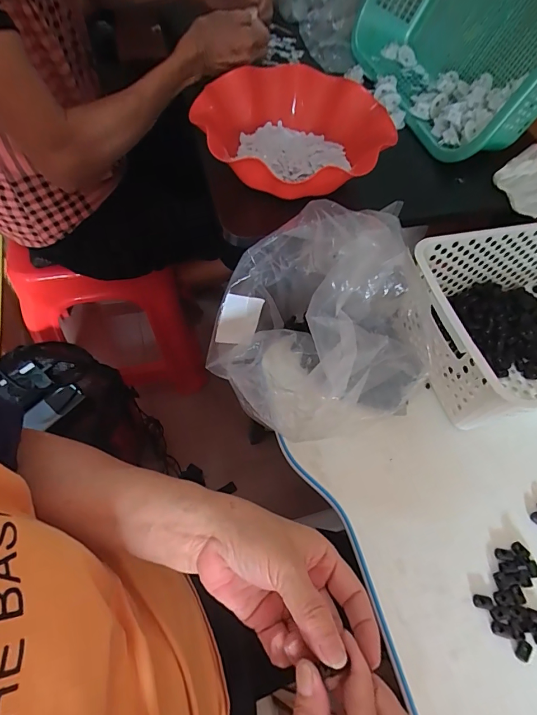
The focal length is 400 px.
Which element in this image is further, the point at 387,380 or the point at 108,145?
the point at 108,145

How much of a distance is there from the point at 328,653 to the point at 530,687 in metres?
0.245

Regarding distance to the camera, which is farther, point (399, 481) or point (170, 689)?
point (399, 481)

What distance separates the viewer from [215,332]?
0.463m

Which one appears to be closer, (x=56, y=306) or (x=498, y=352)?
(x=498, y=352)

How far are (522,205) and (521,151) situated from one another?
0.131m

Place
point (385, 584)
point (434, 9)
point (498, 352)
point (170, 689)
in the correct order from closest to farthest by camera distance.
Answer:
point (170, 689), point (385, 584), point (498, 352), point (434, 9)

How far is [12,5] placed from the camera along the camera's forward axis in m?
0.591

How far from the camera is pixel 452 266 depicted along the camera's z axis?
50.5 centimetres

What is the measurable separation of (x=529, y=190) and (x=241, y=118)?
1.351 ft

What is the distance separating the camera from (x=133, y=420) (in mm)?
881

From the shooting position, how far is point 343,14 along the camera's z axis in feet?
2.890

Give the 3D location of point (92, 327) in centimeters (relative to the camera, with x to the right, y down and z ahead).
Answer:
(-56.7, -9.6, 128.9)

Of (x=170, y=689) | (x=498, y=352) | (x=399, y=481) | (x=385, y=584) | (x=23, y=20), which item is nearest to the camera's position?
(x=170, y=689)

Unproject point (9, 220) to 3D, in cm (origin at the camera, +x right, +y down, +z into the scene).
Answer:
(-43.9, -23.3, 67.8)

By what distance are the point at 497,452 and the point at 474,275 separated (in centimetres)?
23.5

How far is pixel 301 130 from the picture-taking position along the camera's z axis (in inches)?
22.60

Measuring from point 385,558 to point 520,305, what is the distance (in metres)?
0.385

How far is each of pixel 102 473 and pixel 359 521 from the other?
25.3 cm

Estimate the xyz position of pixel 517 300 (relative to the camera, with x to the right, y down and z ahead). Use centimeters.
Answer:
(34.2, -7.8, 55.0)

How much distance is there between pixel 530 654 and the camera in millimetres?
348

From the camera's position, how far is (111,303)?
1.271 metres

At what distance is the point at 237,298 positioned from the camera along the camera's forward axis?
45.6cm
